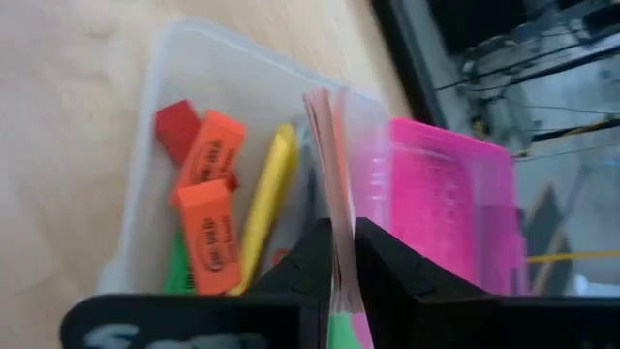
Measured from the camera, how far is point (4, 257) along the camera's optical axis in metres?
0.109

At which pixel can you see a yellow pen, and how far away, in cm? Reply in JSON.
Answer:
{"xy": [266, 213], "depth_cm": 15.8}

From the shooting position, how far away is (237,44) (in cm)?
17.6

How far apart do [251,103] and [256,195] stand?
0.176 ft

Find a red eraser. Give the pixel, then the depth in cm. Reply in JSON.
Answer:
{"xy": [178, 126], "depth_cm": 13.9}

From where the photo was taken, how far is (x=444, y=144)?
23.4 cm

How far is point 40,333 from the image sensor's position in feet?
0.367

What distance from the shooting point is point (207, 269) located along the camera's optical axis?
130 millimetres

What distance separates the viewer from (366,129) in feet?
0.631

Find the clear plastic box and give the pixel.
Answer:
(174,79)

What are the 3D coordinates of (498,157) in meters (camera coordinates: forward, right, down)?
(0.256, 0.154, -0.015)

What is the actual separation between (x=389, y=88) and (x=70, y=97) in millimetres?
213

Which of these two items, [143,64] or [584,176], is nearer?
[143,64]

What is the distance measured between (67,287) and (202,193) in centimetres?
6.1

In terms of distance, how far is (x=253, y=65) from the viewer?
180 millimetres

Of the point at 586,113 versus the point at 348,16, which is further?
the point at 586,113

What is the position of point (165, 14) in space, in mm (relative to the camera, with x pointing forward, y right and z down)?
(153, -72, -80)

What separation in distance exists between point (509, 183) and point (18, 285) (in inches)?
12.02

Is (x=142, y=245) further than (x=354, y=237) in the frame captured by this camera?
Yes

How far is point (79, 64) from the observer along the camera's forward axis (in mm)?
129
